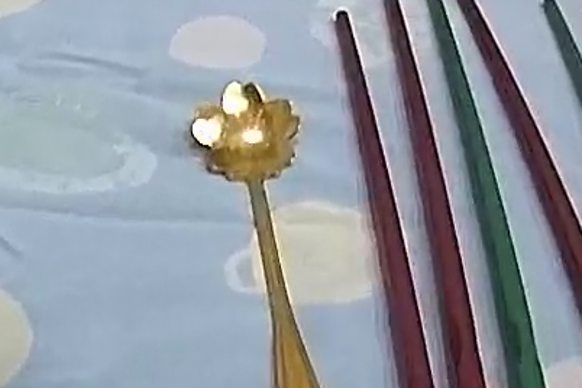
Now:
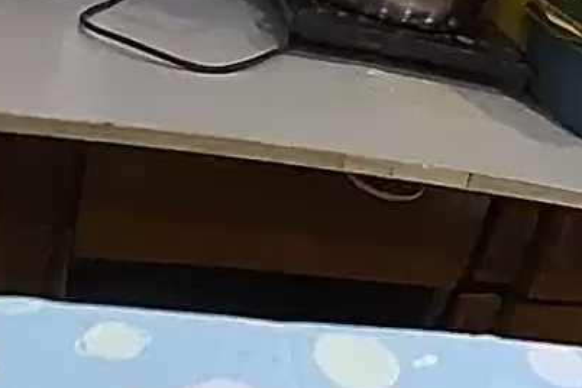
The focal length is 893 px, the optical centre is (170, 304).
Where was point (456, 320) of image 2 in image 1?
out of view
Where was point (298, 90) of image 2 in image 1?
out of view
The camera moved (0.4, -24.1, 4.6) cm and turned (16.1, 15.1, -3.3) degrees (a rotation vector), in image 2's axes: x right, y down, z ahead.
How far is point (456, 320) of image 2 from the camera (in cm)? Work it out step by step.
Same point in image 1: out of view, so can't triangulate
Depth ≈ 100.7 cm
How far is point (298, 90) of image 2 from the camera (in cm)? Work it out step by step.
Same point in image 1: out of view, so can't triangulate
Depth ≈ 79.5 cm
